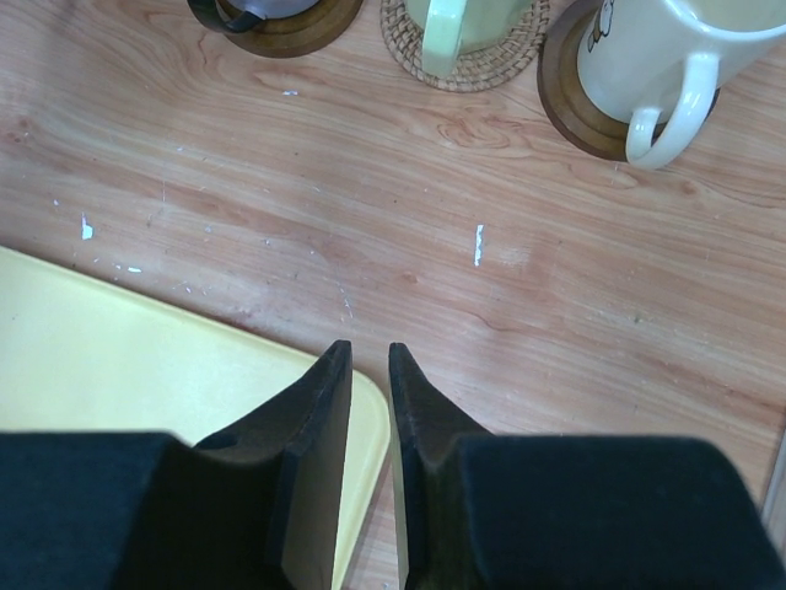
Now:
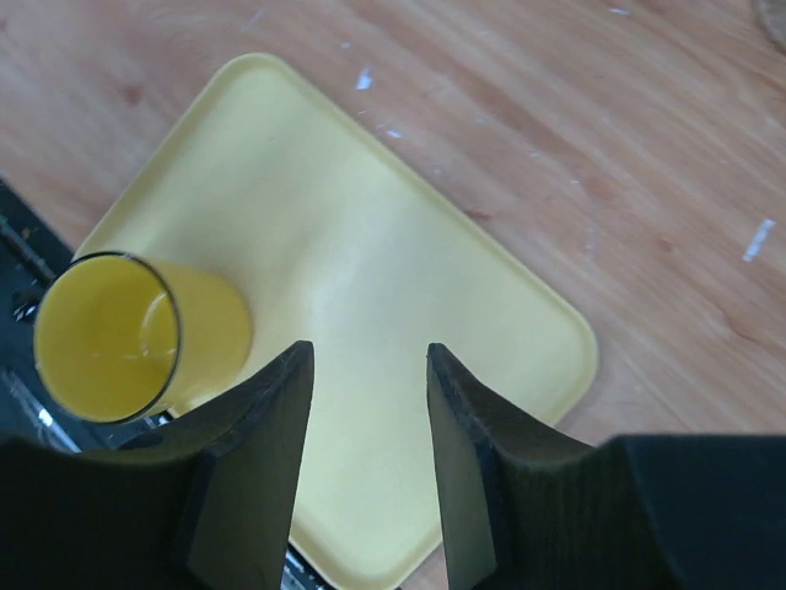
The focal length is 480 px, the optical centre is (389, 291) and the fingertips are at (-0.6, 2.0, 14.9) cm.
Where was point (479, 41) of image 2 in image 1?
[179, 157]
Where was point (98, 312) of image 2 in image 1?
out of view
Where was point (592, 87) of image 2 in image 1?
[293, 165]
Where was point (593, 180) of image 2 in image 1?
[327, 244]
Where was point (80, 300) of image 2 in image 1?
out of view
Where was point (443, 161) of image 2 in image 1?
[190, 278]
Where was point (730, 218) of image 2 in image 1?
[449, 234]
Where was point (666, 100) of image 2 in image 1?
[359, 154]
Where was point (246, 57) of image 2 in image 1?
out of view
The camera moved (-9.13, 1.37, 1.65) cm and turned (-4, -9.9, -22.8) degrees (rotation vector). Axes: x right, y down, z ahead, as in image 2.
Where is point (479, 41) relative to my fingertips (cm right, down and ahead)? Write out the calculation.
In image 1: (179, 157)
Lens distortion: small
Corrected for the turn = (179, 157) rotated by (4, 9.9, 22.8) degrees = (337, 74)
Parallax in x = 337 - 479 = -142 px
Pixels from centre = 337 - 389 = -52 px
Depth = (focal length * move right - pixels from centre * move ahead) / parallax = (480 * (-9.13) - (-52) * 1.65) / (-142) = (-4382.4 - (-85.8)) / (-142) = -4296.6 / (-142) = 30.3 cm
Right of the camera ≈ 5.7 cm
Down from the camera ≈ -16.0 cm
From the fingertips = (right, down, depth) - fingertips = (5.7, -16.0, 30.3) - (-0.6, 2.0, 14.9) = (6.3, -18.0, 15.4) cm
Between the fingers? no
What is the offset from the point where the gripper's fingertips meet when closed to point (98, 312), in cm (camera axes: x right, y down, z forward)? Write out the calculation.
In image 1: out of view, so can't triangulate
Depth ≈ 28.0 cm
Right of the camera ≈ -17.2 cm
Down from the camera ≈ 1.2 cm
From the fingertips = (right, down, depth) - fingertips = (-17.2, 1.2, 28.0) - (-0.6, 2.0, 14.9) = (-16.6, -0.8, 13.1) cm
Between the fingers? no
